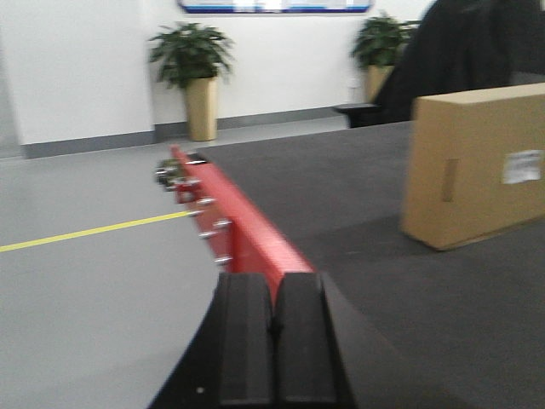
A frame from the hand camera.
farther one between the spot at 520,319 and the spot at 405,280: the spot at 405,280
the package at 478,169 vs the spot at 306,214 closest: the package at 478,169
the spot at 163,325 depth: 1588 millimetres
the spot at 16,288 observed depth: 1798 millimetres
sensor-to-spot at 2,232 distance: 2262 millimetres
